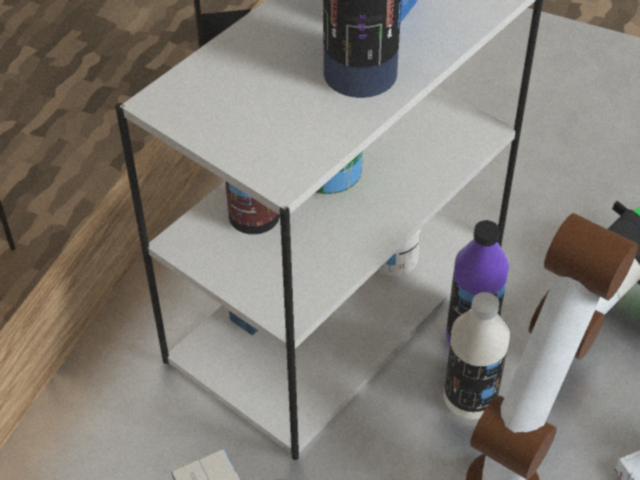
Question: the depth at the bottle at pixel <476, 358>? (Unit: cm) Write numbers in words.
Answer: One hundred thirty-six centimetres.

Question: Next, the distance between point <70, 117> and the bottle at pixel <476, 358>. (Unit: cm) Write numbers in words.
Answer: One hundred eighty-eight centimetres.

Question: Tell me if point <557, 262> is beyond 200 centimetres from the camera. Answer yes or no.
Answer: No.

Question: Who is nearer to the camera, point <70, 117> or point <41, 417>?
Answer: Point <41, 417>.

